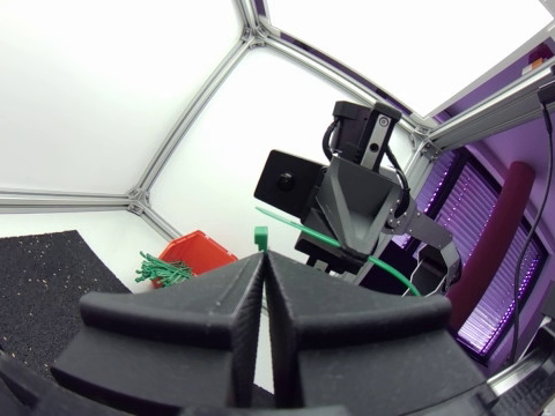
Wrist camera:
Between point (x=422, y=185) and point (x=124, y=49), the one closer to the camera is point (x=124, y=49).
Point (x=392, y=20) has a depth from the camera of 43 cm.
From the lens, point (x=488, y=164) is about 210 cm away.
